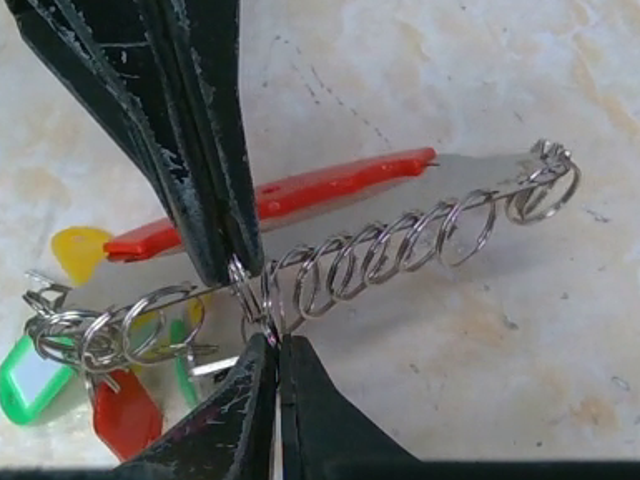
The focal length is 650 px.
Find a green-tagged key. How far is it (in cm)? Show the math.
Pixel: (29, 381)
Edges: (2, 364), (49, 401)
Span in pixels = sqrt((49 - 2)**2 + (401 - 364)**2) = 60 px
True span ~ 2.0 cm
Depth = focal length * true span / span in pixels = 650 * 2.0 / 60 = 21.7 cm
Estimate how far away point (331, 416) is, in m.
0.10
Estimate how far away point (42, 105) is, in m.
0.25
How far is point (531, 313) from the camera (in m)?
0.23
